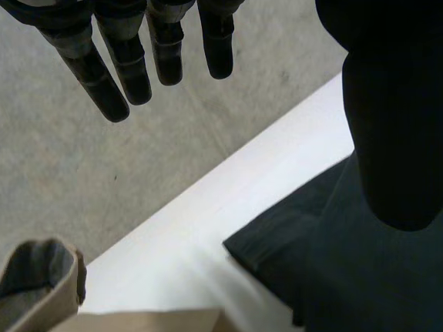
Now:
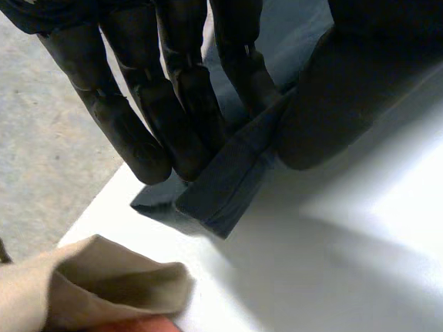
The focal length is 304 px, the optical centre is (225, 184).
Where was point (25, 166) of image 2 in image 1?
[84, 179]
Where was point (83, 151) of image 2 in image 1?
[141, 177]
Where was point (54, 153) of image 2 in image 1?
[114, 173]
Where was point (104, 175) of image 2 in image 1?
[153, 204]
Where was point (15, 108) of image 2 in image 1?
[94, 124]
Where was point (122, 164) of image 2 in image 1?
[173, 198]
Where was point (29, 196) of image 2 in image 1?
[79, 209]
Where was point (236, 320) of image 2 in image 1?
out of view
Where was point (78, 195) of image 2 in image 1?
[123, 218]
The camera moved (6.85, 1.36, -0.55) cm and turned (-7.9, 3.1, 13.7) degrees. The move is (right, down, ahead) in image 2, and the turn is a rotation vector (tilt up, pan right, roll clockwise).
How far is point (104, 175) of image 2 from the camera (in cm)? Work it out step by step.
In image 1: (153, 204)
Lens distortion: small
With the camera's turn undone = (153, 204) rotated by (7.9, -3.1, -13.7) degrees = (138, 181)
Parallax in x = 138 - 104 = 34 px
Pixels from centre = 138 - 225 = -87 px
Depth = (focal length * move right - pixels from centre * move ahead) / parallax = (304 * 6.85 - (-87) * (-0.55)) / 34 = (2082.4 - 47.85) / 34 = 2034.55 / 34 = 59.8 cm
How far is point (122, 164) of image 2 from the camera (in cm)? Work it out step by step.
In image 1: (173, 198)
Lens distortion: small
With the camera's turn undone = (173, 198) rotated by (7.9, -3.1, -13.7) degrees = (156, 170)
Parallax in x = 156 - 122 = 34 px
Pixels from centre = 156 - 225 = -69 px
Depth = (focal length * move right - pixels from centre * move ahead) / parallax = (304 * 6.85 - (-69) * (-0.55)) / 34 = (2082.4 - 37.95) / 34 = 2044.45 / 34 = 60.1 cm
